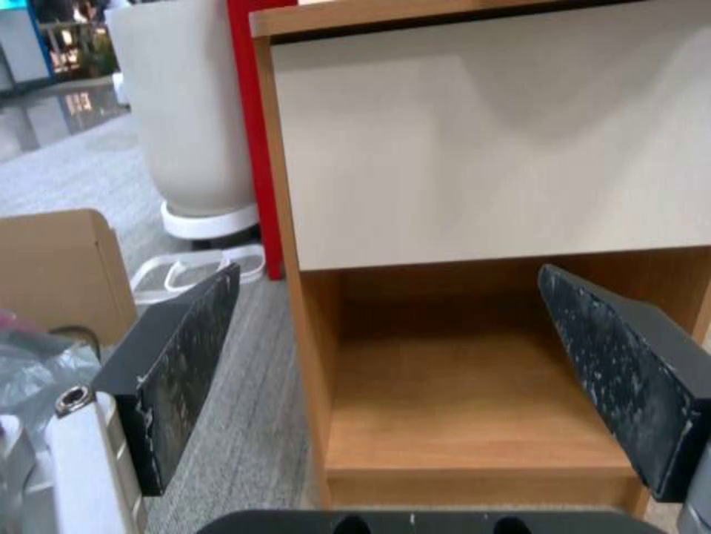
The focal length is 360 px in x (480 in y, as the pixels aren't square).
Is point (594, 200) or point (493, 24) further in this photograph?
point (594, 200)

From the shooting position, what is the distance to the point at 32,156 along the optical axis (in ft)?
7.570

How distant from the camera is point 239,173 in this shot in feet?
3.087

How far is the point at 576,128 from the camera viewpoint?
0.881 feet

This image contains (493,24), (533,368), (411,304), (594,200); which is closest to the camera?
(493,24)

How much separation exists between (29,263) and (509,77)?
874 mm

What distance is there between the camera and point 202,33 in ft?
2.616

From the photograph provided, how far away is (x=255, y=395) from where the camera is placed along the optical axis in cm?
63.0

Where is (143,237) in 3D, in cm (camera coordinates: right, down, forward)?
(-68.9, -7.2, 117.2)

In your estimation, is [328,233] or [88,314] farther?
[88,314]

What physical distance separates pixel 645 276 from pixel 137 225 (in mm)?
1385

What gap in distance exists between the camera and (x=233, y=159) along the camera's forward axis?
0.920m

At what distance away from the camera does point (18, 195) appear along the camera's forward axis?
66.86 inches

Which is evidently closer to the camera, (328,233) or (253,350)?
(328,233)

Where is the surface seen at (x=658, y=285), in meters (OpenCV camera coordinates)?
(0.325, 0.014, 0.384)

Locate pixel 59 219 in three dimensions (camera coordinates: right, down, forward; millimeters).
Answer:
(-559, -67, 679)

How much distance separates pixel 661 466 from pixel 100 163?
8.058 ft

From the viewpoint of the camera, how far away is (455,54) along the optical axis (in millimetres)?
257

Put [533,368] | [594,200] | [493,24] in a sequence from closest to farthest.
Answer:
[493,24] → [594,200] → [533,368]

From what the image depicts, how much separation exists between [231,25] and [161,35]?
0.603ft

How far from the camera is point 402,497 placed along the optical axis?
44.1cm

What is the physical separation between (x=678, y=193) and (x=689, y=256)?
0.100 m

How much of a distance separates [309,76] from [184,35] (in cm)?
67.3
